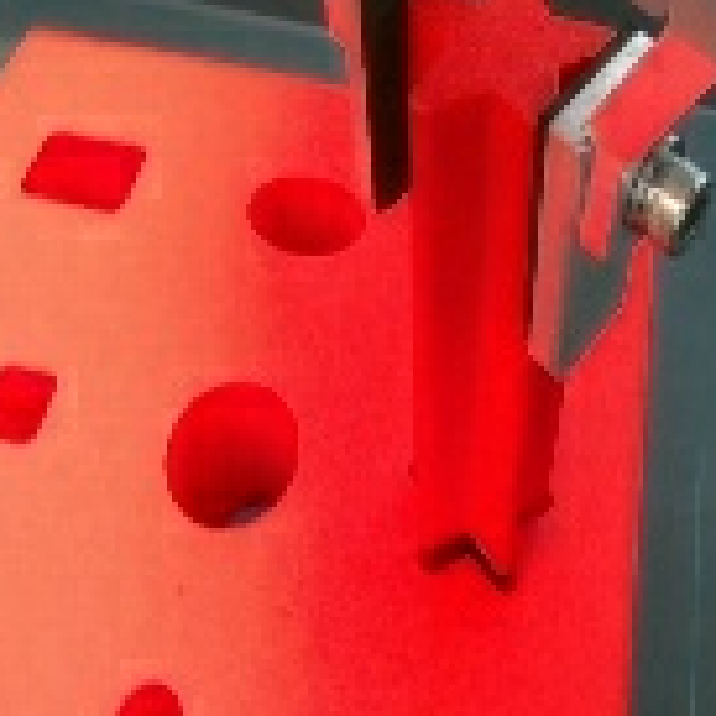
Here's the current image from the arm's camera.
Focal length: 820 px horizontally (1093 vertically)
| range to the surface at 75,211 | 26.8 centimetres |
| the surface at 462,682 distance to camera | 18.8 centimetres |
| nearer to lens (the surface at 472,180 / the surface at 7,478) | The surface at 472,180 |
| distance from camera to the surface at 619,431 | 21.8 centimetres |
